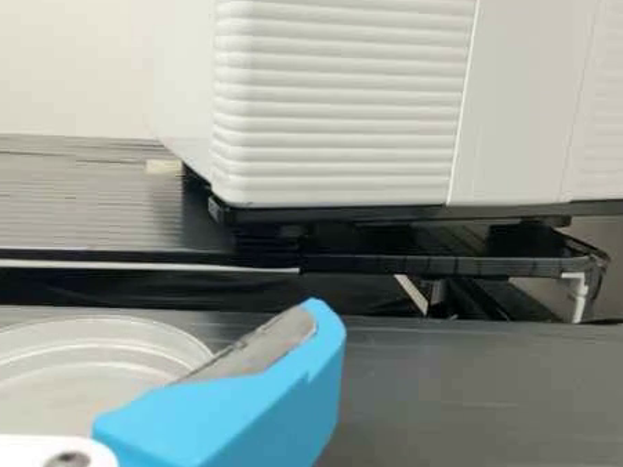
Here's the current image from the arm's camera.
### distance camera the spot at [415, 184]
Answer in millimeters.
about 325 millimetres

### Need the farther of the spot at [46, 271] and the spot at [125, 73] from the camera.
the spot at [125, 73]

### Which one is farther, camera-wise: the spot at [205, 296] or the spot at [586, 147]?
the spot at [205, 296]

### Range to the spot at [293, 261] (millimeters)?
about 379 millimetres

